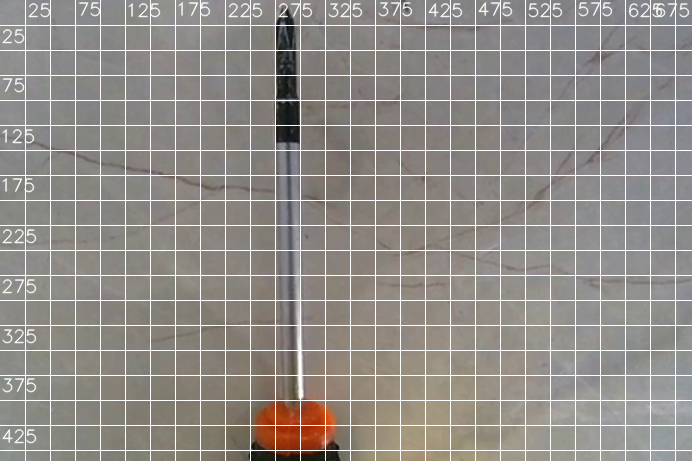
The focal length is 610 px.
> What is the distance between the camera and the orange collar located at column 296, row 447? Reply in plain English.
The scene depth at the orange collar located at column 296, row 447 is 3 inches.
